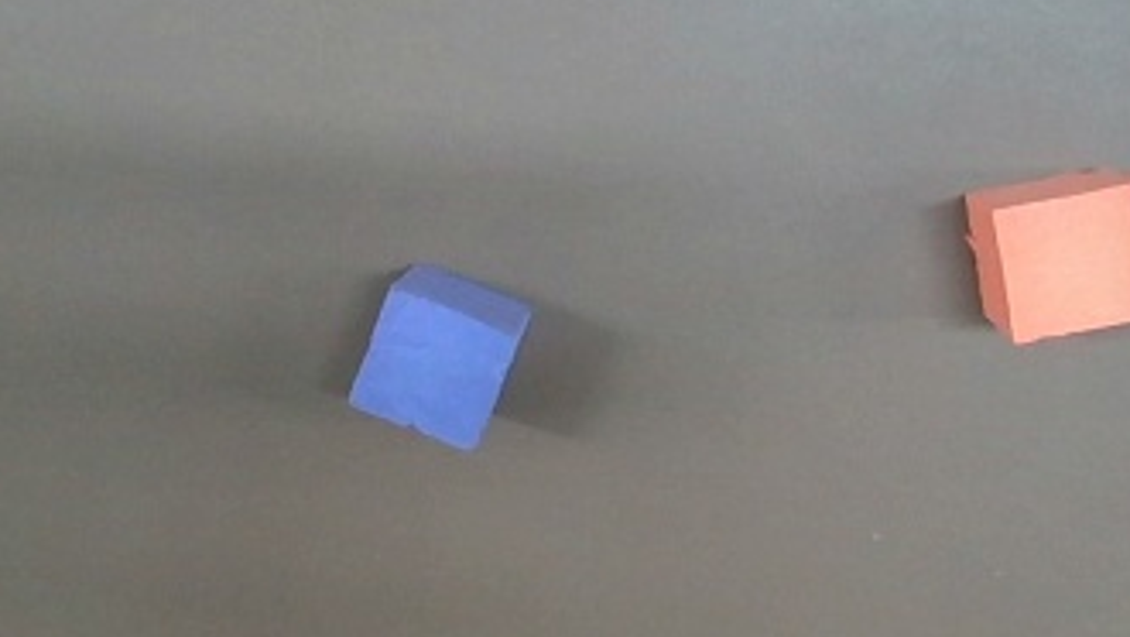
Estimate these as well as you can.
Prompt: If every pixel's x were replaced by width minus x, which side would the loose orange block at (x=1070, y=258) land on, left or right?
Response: left

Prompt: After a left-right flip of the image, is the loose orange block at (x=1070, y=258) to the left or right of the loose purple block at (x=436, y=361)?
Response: left

